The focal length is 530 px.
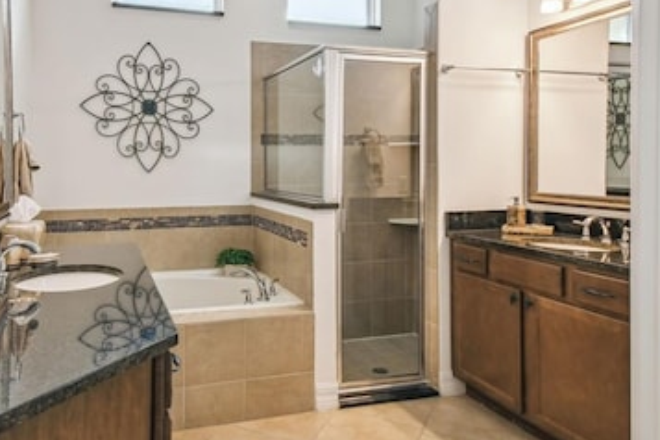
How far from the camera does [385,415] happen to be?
9.05 ft

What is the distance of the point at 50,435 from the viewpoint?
893mm

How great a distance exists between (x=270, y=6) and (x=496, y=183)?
75.8 inches

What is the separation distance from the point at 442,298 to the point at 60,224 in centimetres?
235

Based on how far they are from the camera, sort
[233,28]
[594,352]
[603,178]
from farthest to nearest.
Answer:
[233,28] > [603,178] > [594,352]

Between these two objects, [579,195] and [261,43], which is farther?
[261,43]

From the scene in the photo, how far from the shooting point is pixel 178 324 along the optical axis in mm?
2438

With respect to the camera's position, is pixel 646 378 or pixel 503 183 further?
pixel 503 183

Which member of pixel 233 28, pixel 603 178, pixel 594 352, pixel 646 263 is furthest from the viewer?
pixel 233 28

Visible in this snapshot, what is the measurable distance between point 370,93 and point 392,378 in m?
1.58

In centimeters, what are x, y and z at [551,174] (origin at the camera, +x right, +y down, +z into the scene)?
(116, -26, 299)

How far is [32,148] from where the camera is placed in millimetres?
2967

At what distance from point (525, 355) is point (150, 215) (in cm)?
231

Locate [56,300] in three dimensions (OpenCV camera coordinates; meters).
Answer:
(-0.75, 0.22, 1.36)

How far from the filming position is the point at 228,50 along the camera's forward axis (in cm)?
349

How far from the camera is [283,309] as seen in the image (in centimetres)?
275

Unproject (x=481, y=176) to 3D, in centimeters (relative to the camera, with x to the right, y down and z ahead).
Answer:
(81, -25, 305)

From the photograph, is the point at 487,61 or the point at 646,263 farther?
the point at 487,61

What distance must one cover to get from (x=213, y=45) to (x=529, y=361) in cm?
263

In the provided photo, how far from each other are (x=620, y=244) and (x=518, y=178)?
0.71 meters

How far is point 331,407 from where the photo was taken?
2789 mm

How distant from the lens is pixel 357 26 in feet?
12.8

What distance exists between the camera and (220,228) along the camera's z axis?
3580 millimetres
